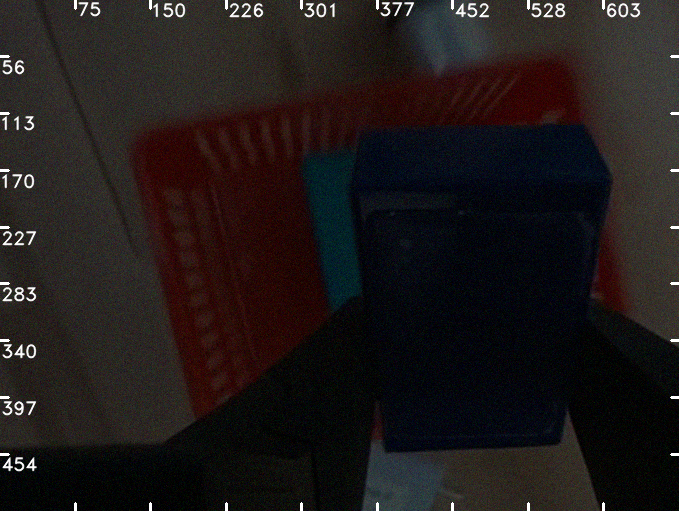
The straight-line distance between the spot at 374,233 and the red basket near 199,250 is 0.146 metres.
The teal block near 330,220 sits 0.222 metres from the camera.
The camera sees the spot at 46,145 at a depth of 0.242 metres.
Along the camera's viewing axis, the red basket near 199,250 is 0.215 metres out.
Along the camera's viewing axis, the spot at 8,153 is 0.241 metres out.
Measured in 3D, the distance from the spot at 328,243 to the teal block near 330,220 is 0.009 metres.
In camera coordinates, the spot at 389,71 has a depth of 0.249 metres.
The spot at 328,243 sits 0.223 metres from the camera.
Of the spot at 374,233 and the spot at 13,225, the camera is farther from the spot at 13,225.
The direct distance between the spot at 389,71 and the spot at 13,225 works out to 0.162 metres.
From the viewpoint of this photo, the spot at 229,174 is 0.241 metres away.
